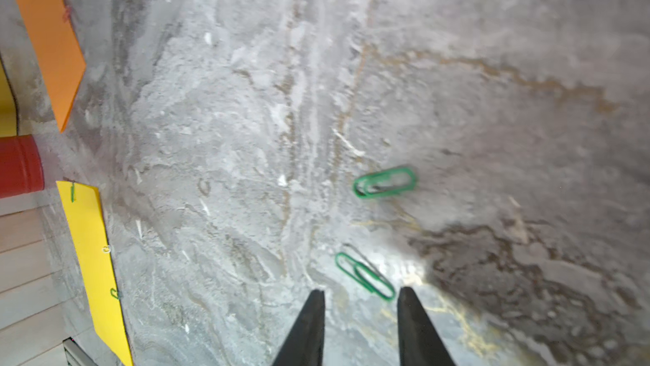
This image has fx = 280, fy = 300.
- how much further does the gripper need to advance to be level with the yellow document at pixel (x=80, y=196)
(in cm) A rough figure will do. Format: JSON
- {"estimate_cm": 22}
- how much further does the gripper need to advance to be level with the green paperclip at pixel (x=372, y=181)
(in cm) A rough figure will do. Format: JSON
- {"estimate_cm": 3}
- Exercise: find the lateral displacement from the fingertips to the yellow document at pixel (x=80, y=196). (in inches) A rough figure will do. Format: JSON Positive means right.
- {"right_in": -14}
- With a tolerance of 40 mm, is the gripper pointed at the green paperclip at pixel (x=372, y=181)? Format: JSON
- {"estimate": true}
